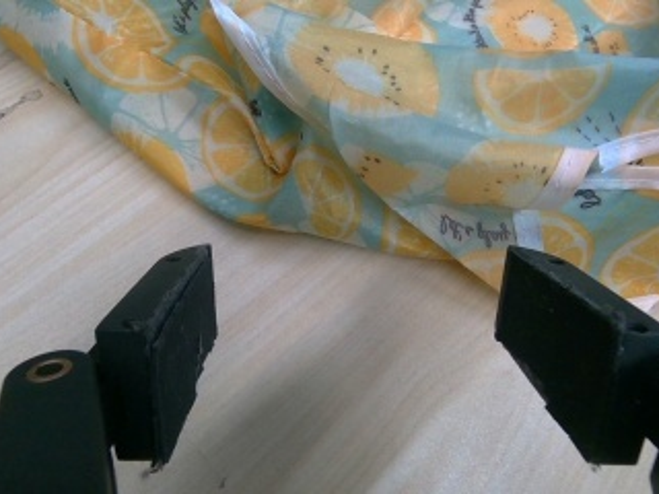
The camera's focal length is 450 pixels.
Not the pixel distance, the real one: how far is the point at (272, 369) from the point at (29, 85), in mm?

146mm

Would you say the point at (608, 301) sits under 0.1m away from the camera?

Yes

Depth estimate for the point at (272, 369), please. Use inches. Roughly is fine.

6in

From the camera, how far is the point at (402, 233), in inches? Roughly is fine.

6in

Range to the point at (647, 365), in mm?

68mm

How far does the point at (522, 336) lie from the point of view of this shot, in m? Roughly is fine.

0.09m

